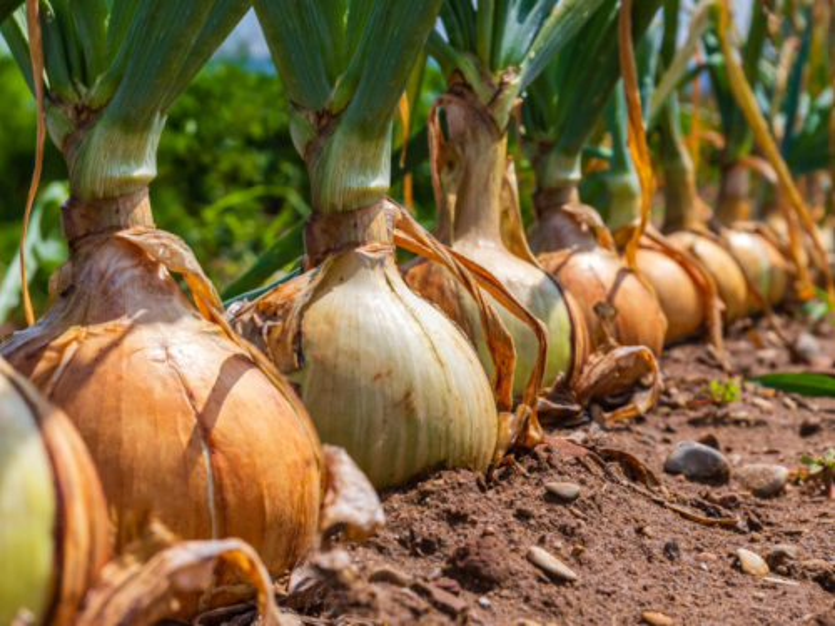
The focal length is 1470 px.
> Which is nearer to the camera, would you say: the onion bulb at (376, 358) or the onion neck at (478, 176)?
The onion bulb
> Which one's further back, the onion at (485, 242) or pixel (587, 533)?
The onion at (485, 242)
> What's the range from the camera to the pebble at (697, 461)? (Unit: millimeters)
769 millimeters
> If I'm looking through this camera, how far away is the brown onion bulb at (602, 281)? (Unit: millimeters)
887 millimeters
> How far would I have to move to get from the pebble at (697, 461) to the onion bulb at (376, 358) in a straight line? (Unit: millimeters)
226 millimeters
